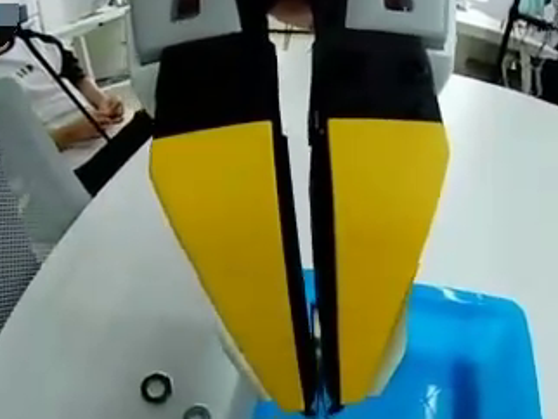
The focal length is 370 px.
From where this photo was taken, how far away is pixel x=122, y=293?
0.237 m.
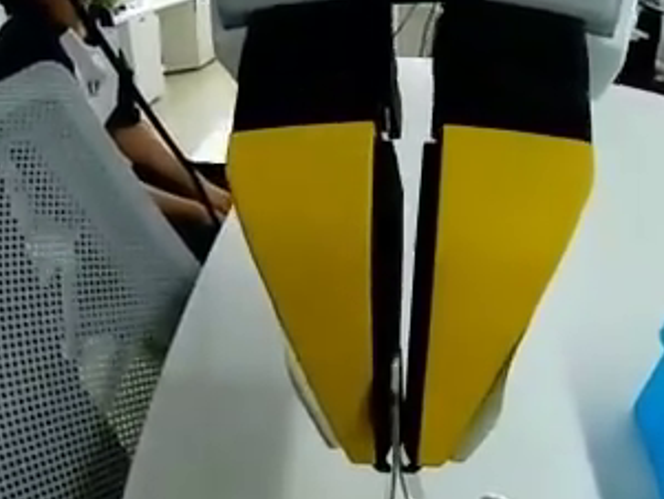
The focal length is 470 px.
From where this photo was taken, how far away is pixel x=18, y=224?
0.189 m.
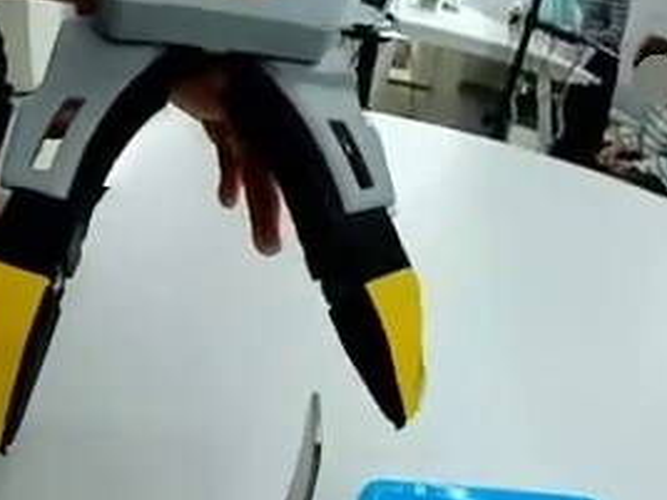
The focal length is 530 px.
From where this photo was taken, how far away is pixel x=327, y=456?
0.267 m.
